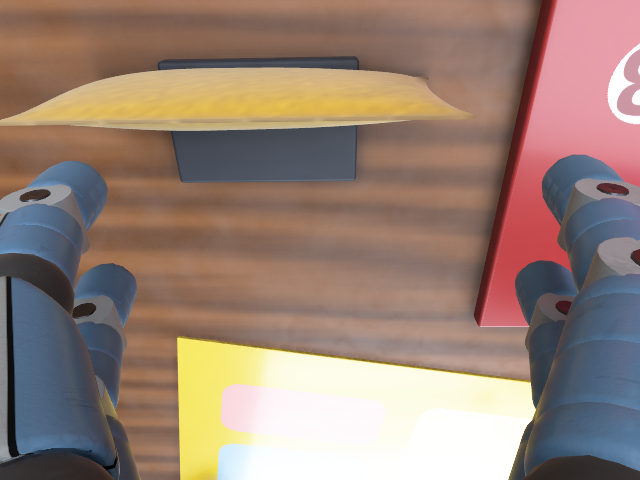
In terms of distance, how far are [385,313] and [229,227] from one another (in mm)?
174

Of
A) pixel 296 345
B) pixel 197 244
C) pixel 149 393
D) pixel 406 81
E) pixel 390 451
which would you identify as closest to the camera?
pixel 406 81

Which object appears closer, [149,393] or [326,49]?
[326,49]

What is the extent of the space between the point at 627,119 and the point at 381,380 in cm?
32.6

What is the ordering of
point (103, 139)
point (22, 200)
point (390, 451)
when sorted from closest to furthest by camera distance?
1. point (22, 200)
2. point (103, 139)
3. point (390, 451)

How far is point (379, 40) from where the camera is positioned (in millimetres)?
290

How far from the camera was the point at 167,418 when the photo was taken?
19.75 inches

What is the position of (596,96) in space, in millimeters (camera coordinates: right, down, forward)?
(192, -100, 289)

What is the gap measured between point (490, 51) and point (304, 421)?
0.425 metres

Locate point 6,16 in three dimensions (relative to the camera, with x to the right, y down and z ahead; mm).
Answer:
(-216, -154, 286)

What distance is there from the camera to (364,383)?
0.459 m

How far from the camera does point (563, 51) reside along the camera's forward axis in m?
0.275

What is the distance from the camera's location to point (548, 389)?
57 millimetres

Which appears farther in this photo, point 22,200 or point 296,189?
point 296,189

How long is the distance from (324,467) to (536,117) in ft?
1.566

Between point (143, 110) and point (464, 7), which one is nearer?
point (143, 110)

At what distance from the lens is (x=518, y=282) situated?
14.0 cm

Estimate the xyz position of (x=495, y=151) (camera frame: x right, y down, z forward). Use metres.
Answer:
(0.139, -0.070, 0.328)

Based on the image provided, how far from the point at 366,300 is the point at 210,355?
0.177 metres

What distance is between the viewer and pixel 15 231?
86 mm

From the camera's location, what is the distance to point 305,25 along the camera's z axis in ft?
0.938

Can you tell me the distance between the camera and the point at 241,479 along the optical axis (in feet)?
1.828

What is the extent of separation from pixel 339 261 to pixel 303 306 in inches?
2.50
